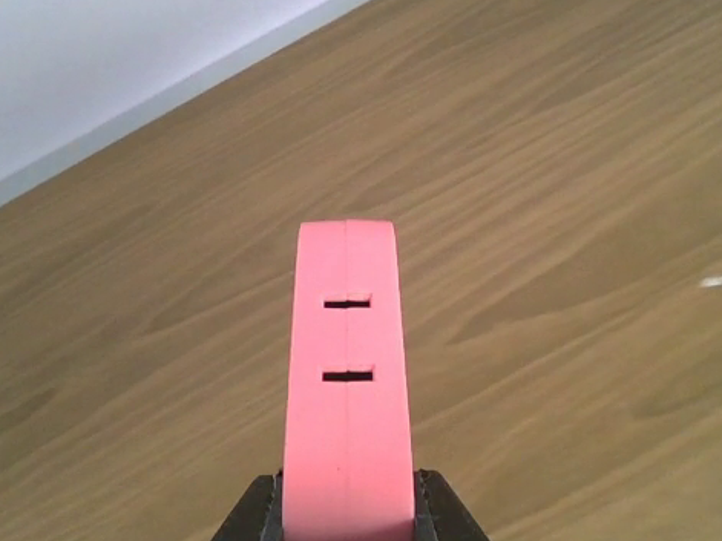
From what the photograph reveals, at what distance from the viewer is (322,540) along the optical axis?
0.07m

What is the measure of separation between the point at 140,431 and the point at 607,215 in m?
0.26

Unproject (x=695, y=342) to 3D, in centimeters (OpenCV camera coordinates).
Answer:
(15.2, 3.3, 27.3)

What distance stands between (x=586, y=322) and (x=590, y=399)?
0.04 m

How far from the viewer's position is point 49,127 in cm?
37.4

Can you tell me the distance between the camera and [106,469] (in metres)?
0.28

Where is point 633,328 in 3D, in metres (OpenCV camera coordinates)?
(0.126, 0.027, 0.280)

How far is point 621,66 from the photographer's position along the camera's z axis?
1.125 ft

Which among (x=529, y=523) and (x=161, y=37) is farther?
(x=161, y=37)

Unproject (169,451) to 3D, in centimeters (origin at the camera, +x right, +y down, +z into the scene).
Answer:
(-9.2, 8.7, 28.2)

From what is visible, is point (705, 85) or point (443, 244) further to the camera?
point (705, 85)

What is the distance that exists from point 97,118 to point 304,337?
0.36 meters

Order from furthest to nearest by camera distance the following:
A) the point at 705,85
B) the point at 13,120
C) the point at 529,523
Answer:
the point at 13,120, the point at 705,85, the point at 529,523

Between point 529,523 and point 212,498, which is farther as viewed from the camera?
point 212,498

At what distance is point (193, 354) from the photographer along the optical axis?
302mm

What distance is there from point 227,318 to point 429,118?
0.16m

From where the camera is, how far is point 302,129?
1.158 feet

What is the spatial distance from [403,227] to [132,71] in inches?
7.89

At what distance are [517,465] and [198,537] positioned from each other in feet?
0.48

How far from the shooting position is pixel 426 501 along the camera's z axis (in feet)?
0.26

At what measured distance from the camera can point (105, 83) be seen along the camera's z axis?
37.0 centimetres

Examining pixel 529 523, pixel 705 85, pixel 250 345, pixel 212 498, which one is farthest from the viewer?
pixel 705 85

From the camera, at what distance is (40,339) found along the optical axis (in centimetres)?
31.7
